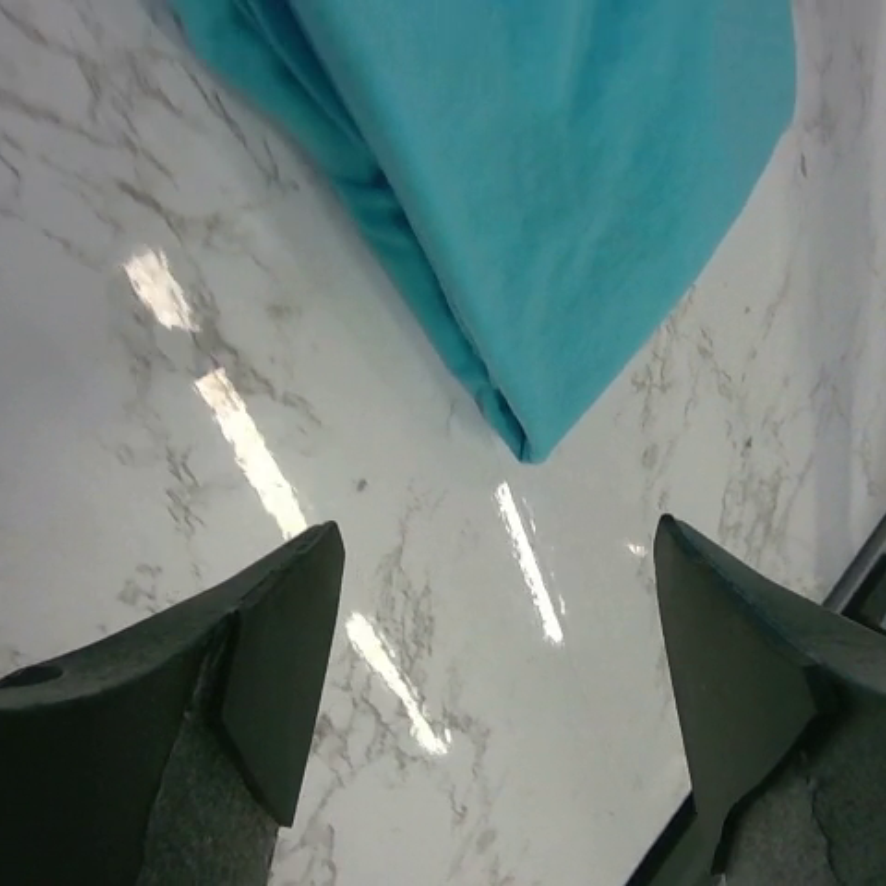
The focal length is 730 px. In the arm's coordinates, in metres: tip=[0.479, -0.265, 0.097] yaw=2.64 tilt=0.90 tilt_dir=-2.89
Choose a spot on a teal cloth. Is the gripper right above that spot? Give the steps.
Teal cloth: pixel (541, 165)
Going straight down, the gripper lands at: (295, 443)
Error right in the picture ≈ 0.070 m
Error up in the picture ≈ 0.077 m
Picture right, in the arm's axes = (cos(yaw), sin(yaw)) = (cos(2.64), sin(2.64)) = (-0.877, 0.481)
Picture up, in the arm's axes = (-sin(yaw), cos(yaw)) = (-0.481, -0.877)
Move = error right * picture right + error up * picture up = 0.070 * (-0.877, 0.481) + 0.077 * (-0.481, -0.877) = (-0.098, -0.034) m
Goal = tip + move = (0.479, -0.265) + (-0.098, -0.034) = (0.381, -0.299) m
Length of the move = sqrt((-0.098)^2 + (-0.034)^2) = 0.104 m
Lined up (within 0.02 m)? 0.104 >= 0.02, so no
